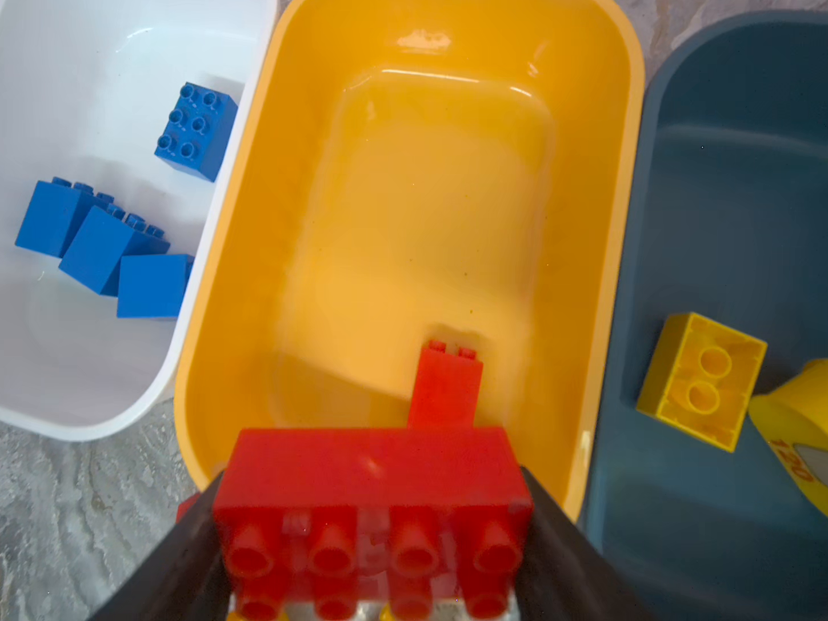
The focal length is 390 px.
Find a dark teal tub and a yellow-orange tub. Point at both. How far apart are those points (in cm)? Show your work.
Dark teal tub: pixel (771, 237), depth ≈ 19.6 cm
Yellow-orange tub: pixel (428, 197), depth ≈ 22.5 cm
Difference across the image ≈ 17.2 cm
Depth difference = 22.5 - 19.6 = 2.9 cm
Distance = √(difference across the image² + depth difference²) = √(17.2² + 2.9²) = 17.4 cm
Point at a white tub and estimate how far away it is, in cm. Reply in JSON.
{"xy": [120, 18], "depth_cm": 25.6}
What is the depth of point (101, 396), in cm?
20.3
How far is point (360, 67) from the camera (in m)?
0.233
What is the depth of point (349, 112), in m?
0.239
